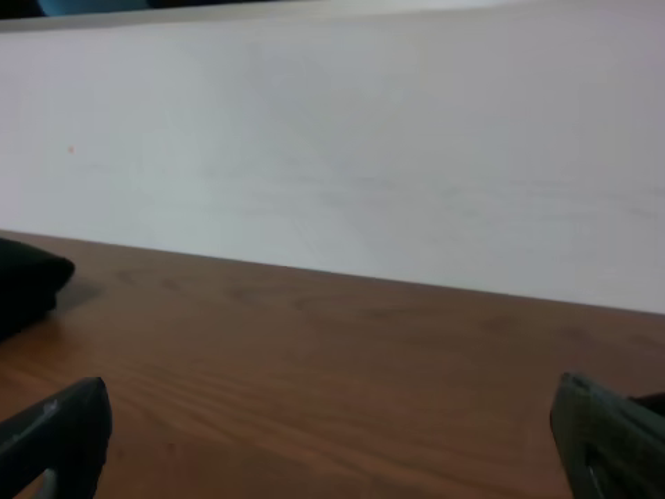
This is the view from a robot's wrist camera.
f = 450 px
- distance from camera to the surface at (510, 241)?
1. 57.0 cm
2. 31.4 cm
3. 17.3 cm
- 1
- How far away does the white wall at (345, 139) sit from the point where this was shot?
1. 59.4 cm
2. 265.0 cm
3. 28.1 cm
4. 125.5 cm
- 1
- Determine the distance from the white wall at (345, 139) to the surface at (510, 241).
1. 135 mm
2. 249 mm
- 2
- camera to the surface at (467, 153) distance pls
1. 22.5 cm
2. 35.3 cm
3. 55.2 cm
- 3
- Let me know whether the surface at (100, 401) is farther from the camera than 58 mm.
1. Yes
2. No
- 1
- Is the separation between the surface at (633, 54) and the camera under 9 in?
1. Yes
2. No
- 2
